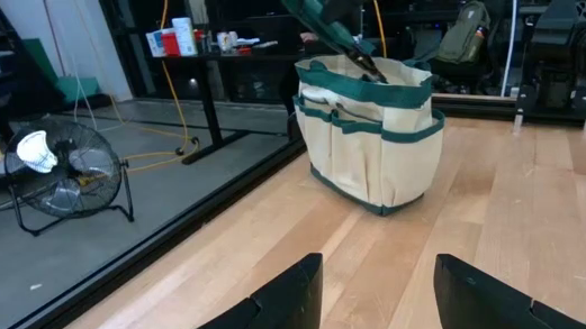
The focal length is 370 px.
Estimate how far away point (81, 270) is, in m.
1.637
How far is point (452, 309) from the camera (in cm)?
9.0
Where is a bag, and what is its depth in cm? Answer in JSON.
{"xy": [371, 127], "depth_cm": 34.8}
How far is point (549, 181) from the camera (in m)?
0.438
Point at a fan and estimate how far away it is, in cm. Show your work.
Position in the image: (66, 174)
Edge pixels: (59, 120), (73, 218)
Apparent size = √((73 − 59)² + (218 − 120)²) = 99 px
Actual size ≈ 51.7 cm
Depth = focal length × actual size / apparent size = 370 × 51.7 / 99 = 193.2 cm
